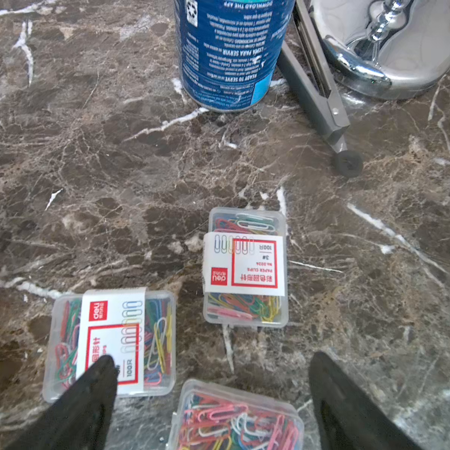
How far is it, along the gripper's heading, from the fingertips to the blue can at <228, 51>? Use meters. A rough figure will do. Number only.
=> 0.14
